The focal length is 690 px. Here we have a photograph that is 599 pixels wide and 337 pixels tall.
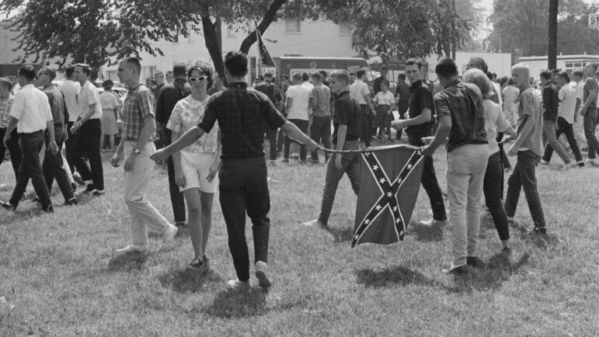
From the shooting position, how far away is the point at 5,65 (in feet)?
116

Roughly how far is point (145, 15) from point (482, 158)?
1644 cm

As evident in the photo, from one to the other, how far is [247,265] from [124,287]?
44.5 inches

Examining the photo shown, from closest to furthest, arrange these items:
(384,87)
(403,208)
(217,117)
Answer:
1. (217,117)
2. (403,208)
3. (384,87)

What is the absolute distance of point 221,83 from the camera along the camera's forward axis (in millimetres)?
13648

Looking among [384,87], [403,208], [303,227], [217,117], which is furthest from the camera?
[384,87]

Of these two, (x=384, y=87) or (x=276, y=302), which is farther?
(x=384, y=87)

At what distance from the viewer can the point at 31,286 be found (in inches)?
243

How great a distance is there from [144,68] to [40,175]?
47776 mm

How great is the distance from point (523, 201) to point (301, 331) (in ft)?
18.7

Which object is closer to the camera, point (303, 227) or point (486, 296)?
point (486, 296)

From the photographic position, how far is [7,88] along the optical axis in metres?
11.2

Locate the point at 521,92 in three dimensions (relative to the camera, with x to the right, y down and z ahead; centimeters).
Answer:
(239, -82, 748)

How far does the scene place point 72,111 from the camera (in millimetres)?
12383

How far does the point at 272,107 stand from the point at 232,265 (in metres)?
1.86

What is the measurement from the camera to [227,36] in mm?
44031

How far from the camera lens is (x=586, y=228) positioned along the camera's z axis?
315 inches

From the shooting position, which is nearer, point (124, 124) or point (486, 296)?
point (486, 296)

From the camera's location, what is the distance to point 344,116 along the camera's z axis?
26.1 ft

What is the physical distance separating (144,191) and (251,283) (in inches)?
67.5

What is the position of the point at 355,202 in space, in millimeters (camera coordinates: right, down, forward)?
(805, 486, 9984)

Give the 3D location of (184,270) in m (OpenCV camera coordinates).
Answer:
(-1.07, 0.95, 6.48)

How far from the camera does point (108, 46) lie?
2217 cm
